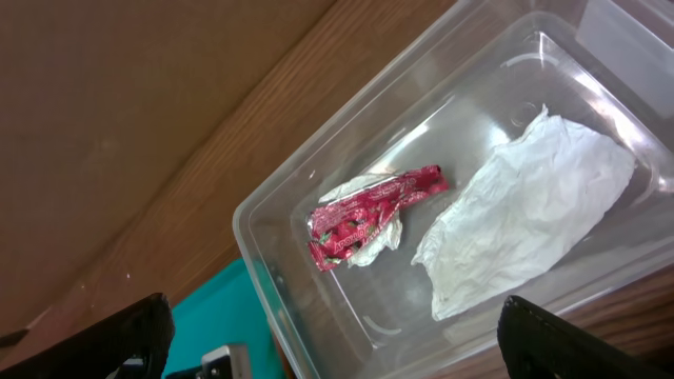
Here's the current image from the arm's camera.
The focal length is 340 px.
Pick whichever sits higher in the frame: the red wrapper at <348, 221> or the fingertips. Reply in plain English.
In the frame, the red wrapper at <348, 221> appears higher than the fingertips.
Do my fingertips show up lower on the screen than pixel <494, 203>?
Yes.
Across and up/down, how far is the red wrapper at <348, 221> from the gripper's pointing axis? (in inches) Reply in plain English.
Shift 0.5 inches to the right and 3.5 inches down.
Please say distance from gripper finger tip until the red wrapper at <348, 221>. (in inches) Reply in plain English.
Distance from the fingertips to the red wrapper at <348, 221>: 8.8 inches.
